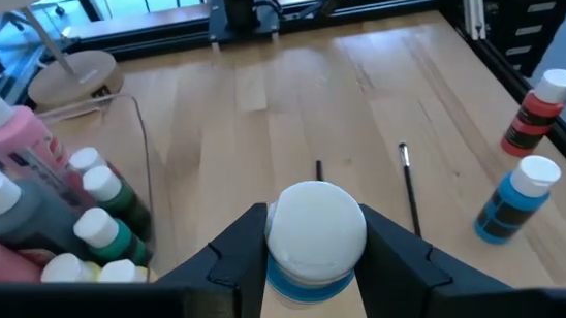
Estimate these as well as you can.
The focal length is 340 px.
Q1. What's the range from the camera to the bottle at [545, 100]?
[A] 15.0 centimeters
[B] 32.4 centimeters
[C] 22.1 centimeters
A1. [B] 32.4 centimeters

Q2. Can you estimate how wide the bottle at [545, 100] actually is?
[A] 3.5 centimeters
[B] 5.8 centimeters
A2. [A] 3.5 centimeters

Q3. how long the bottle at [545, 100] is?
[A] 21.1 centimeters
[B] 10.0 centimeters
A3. [B] 10.0 centimeters

